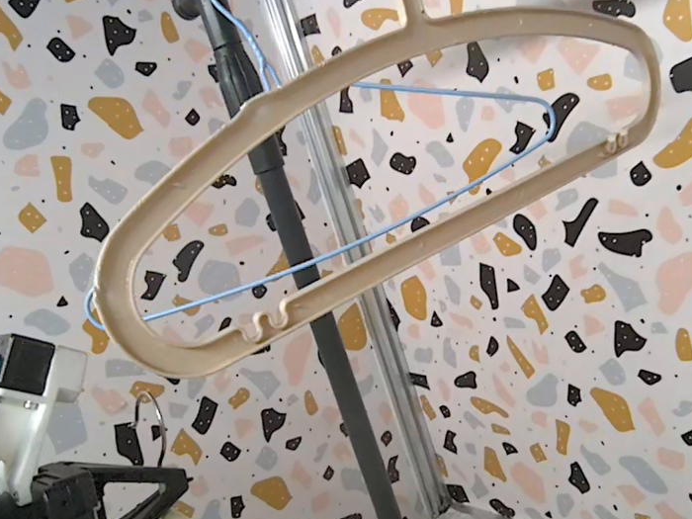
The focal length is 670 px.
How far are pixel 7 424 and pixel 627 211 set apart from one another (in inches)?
22.30

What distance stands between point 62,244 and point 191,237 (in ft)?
0.497

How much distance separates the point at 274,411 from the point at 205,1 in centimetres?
55.9

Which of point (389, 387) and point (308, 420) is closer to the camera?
point (308, 420)

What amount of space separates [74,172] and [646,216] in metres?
0.646

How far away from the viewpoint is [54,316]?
2.639 feet

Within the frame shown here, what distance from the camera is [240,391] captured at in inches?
35.98

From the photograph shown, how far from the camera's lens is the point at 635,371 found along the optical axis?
2.321 ft

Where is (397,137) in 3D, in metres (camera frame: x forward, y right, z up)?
(0.885, 0.072, 0.144)

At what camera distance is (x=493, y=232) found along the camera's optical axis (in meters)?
0.809

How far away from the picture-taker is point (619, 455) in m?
0.757

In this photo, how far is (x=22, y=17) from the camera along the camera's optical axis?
819 millimetres

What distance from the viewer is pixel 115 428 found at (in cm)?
82.3

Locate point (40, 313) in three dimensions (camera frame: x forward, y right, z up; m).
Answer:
(0.797, -0.347, -0.063)

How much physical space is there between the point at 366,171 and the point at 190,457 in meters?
0.432

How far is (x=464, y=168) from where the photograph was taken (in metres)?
0.813

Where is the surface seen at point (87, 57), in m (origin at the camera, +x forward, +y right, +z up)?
(0.851, -0.301, 0.217)

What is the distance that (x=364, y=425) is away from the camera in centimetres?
57.6

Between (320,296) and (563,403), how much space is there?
57.5cm
